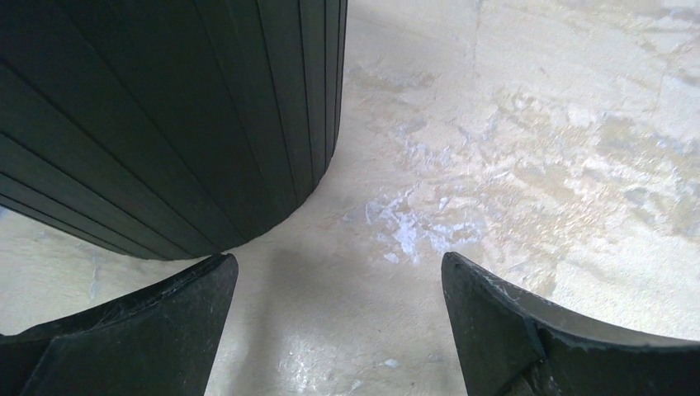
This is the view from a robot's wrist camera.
Q1. Camera distance of the point at <242, 128>?
A1. Around 11.8 centimetres

Q2. Taking depth into account, what's the distance between the point at <242, 128> and the point at <404, 198>?
A2. Around 11.6 centimetres

Q3. For this image, determine the depth of the point at <508, 183>.
A3. Around 21.6 centimetres

Q4. Depth of the point at <404, 198> from the viewer?
A4. Around 21.1 centimetres

